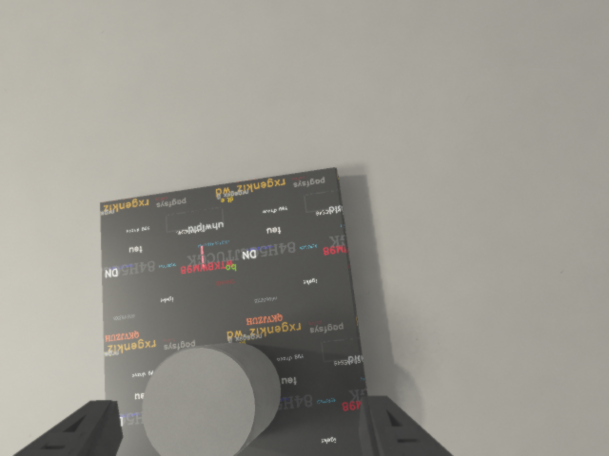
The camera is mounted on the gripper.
depth of the spot at pixel (284, 209)
Use centimetres. Use a full sentence.
The estimated depth of the spot at pixel (284, 209) from the camera is 28.3 centimetres.

Given 29 centimetres, is the cylinder at (210, 400) nearer the camera than that? Return a boolean.
true

From this vantage point, how far off is the spot at pixel (582, 439) in centimetres? Use a full sentence.
The distance from the camera to the spot at pixel (582, 439) is 25.7 centimetres.

Which is further off, the book at (238, 291) or the spot at pixel (276, 55)? Use a full sentence.
Between the book at (238, 291) and the spot at pixel (276, 55), the more distant from the lens is the spot at pixel (276, 55).

From where this photo was taken, how far away is the spot at pixel (313, 355) in centimetres? Use a full sentence.
The z-distance from the camera to the spot at pixel (313, 355) is 26.5 centimetres.

Depth reading at the spot at pixel (465, 388) in centimetres? Use a full sentence.
The spot at pixel (465, 388) lies at roughly 26.9 centimetres from the camera.

what depth is the spot at pixel (526, 133) at
Use centimetres. Use a full sentence.
The photo places the spot at pixel (526, 133) at a depth of 29.1 centimetres.

Say how far the book at (238, 291) is from the cylinder at (210, 400). Use centimetres. Use a full sentence.
The cylinder at (210, 400) lies at a distance from the book at (238, 291) of about 7.6 centimetres.

